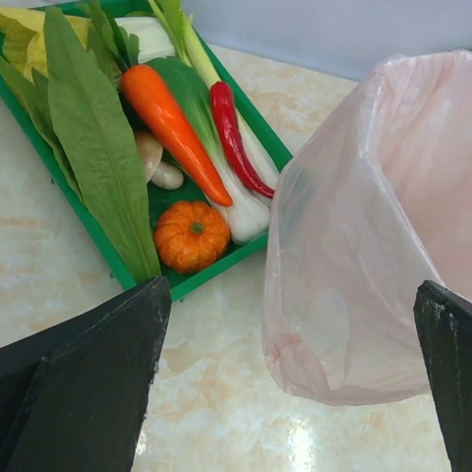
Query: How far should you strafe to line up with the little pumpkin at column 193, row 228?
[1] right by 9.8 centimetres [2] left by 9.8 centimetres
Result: 2
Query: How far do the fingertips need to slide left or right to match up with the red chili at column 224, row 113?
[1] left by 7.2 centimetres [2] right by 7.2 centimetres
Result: 1
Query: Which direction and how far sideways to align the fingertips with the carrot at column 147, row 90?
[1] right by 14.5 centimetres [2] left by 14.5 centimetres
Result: 2
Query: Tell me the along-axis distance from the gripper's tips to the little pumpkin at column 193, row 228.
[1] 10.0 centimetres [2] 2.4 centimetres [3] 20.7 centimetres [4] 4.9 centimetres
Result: 3
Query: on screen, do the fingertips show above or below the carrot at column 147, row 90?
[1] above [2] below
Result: 2
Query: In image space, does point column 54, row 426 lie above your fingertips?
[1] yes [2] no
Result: 2
